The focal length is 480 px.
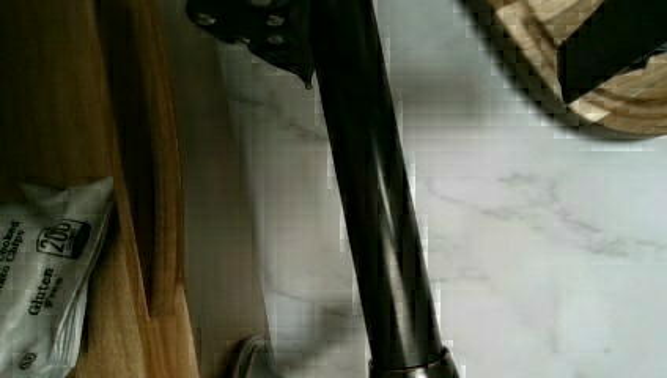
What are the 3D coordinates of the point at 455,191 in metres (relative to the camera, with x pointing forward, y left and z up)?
(0.226, -0.053, -0.003)

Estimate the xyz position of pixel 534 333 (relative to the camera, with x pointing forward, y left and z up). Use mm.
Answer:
(222, -88, -68)

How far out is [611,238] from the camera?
224 millimetres

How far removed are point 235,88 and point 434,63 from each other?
0.095 m

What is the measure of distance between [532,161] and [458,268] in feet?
0.198

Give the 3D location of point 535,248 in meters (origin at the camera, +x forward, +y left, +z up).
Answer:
(0.224, -0.090, -0.029)

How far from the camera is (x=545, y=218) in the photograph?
0.738 feet

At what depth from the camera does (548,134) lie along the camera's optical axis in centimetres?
22.7

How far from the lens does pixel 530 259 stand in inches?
8.81

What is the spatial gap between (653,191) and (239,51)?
0.669 ft

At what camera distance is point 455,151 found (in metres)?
0.227

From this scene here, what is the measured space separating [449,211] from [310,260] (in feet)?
0.223

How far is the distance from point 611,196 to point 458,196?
0.070m

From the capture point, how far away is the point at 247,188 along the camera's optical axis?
0.738 ft

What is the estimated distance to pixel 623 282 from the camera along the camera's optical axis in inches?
8.78

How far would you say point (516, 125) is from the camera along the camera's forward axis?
0.745 feet

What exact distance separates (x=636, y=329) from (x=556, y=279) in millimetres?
43

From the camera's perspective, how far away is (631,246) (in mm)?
224
